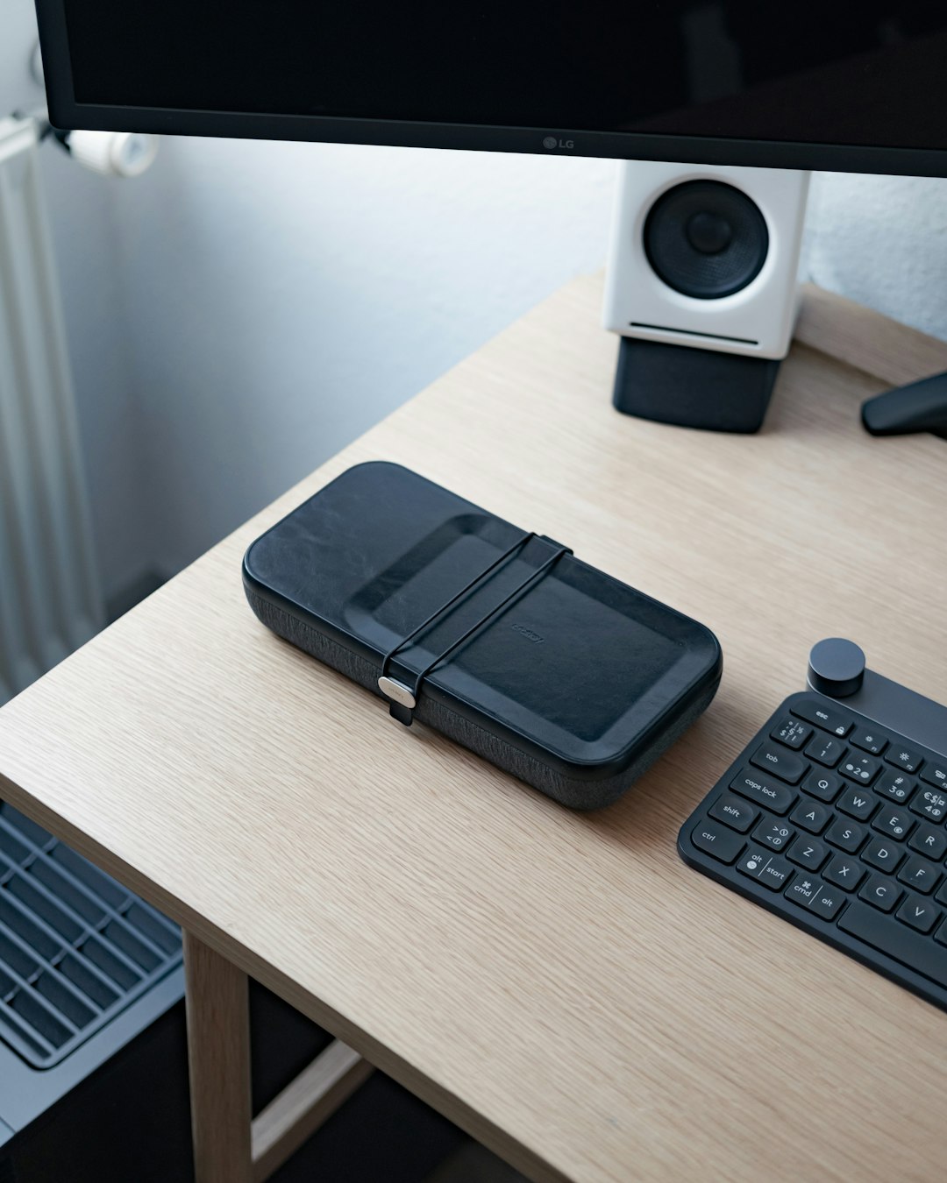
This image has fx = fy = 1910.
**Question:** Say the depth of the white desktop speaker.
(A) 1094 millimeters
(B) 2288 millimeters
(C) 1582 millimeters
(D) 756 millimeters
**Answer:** (A)

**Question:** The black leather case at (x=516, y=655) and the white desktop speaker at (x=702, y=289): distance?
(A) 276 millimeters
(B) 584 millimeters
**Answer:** (A)

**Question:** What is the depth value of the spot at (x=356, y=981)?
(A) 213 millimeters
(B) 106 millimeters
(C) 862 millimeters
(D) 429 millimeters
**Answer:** (C)

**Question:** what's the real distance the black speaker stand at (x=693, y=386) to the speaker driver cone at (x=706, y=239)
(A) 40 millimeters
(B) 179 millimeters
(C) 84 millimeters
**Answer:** (C)

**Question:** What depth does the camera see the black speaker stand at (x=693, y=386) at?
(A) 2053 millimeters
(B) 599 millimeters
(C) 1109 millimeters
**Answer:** (C)

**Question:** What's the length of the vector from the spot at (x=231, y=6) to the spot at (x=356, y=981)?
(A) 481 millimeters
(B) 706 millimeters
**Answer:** (A)

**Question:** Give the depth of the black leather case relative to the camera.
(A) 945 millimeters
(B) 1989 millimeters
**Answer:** (A)

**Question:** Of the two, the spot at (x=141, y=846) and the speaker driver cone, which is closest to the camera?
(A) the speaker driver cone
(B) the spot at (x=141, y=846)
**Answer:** (B)

